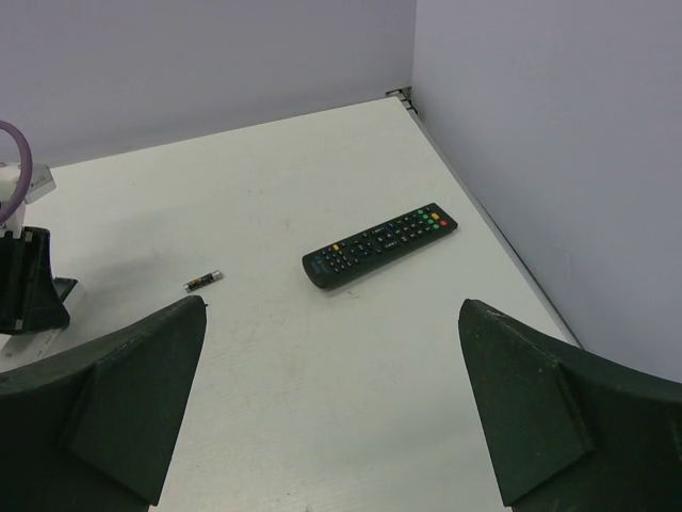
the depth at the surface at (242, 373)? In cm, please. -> about 40.0cm
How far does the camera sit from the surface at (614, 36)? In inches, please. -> about 12.5in
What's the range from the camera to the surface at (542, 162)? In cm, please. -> about 43.4cm
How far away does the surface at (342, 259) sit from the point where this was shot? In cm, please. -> about 45.3cm
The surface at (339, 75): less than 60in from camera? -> yep
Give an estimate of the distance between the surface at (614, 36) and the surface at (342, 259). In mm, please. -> about 301mm
